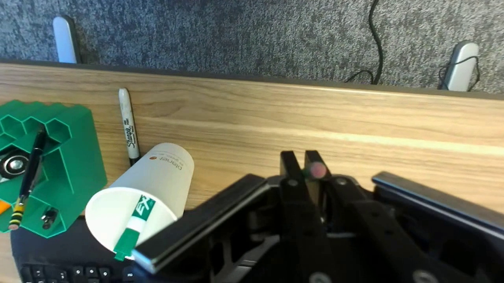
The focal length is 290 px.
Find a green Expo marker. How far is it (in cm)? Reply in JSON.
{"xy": [126, 243], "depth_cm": 27.5}
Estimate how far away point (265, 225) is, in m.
0.124
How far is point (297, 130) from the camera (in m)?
0.326
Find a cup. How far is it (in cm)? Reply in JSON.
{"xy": [158, 177], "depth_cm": 27.1}
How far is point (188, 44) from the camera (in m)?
1.065
